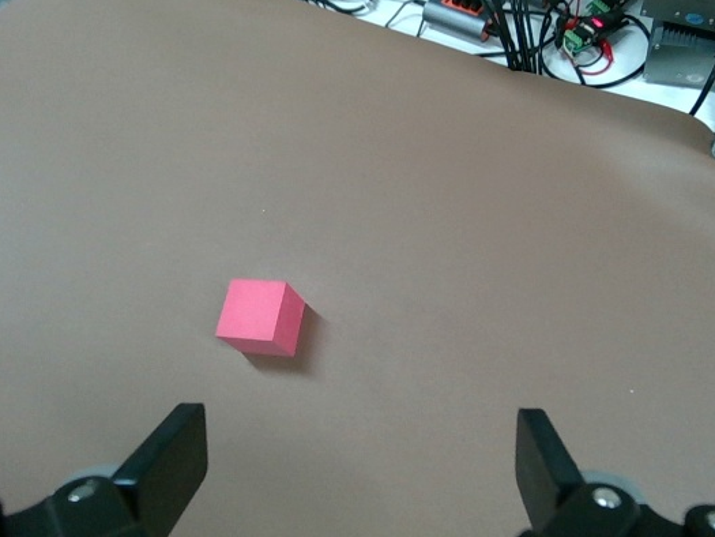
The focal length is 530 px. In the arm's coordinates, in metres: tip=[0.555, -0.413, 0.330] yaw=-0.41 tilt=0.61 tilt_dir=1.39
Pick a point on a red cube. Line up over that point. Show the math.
Red cube: pixel (259, 314)
Spot straight below the gripper: (449, 492)
Error right in the image ≈ -0.163 m
Error up in the image ≈ 0.153 m
Image right, in the arm's axes = (cos(yaw), sin(yaw)) = (cos(-0.41), sin(-0.41)) = (0.917, -0.399)
Image up, in the arm's axes = (-sin(yaw), cos(yaw)) = (0.399, 0.917)
Move = error right · image right + error up · image up = -0.163 · (0.917, -0.399) + 0.153 · (0.399, 0.917) = (-0.088, 0.205) m
Target = tip + move = (0.555, -0.413) + (-0.088, 0.205) = (0.467, -0.208) m
Distance to move = √((-0.088)² + 0.205²) = 0.223 m
Lined up before the move (within 0.02 m)? 0.223 ≥ 0.02, so no
